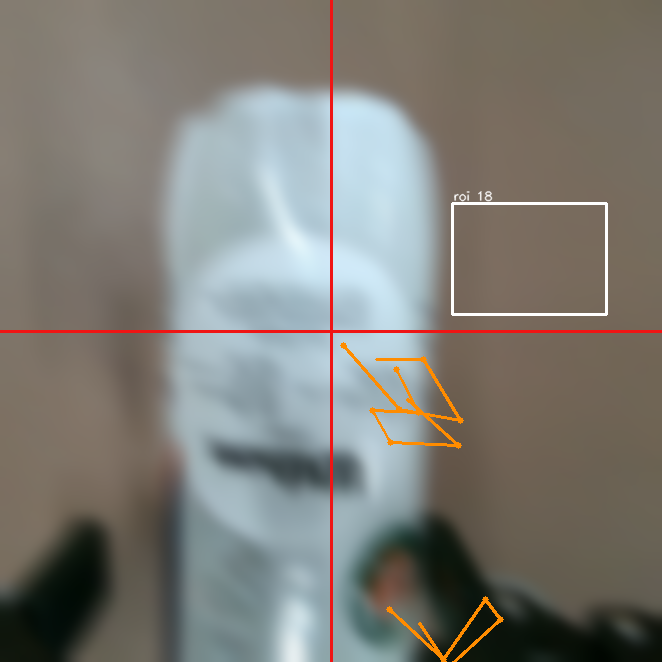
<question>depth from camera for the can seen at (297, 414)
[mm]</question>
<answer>118</answer>
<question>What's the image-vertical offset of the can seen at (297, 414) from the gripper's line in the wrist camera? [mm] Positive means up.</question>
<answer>47</answer>
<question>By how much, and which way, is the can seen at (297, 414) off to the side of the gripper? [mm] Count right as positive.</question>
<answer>10</answer>
